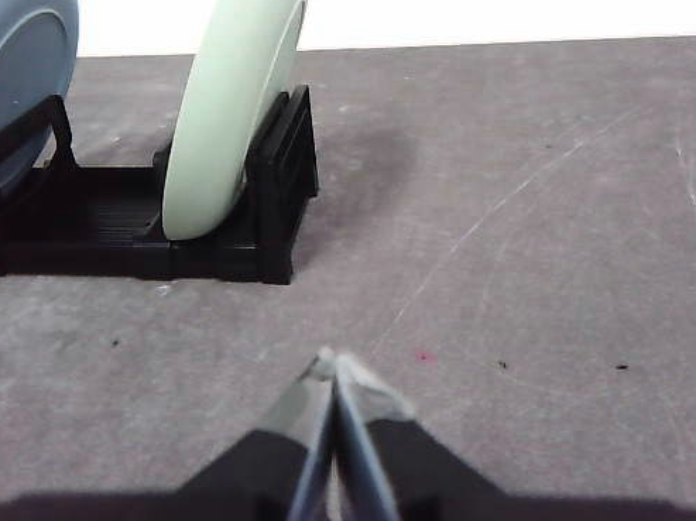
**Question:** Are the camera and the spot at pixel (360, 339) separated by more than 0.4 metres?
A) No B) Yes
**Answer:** A

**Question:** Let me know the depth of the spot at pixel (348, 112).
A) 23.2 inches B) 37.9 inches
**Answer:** A

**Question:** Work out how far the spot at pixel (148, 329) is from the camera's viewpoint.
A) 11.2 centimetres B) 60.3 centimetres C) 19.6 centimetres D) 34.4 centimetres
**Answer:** D

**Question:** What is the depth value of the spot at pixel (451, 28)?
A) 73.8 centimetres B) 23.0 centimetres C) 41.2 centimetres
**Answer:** A

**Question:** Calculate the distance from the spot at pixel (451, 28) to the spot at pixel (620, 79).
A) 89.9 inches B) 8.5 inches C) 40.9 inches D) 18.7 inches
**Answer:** B

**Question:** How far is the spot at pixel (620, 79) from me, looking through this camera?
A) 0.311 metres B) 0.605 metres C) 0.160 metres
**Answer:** B

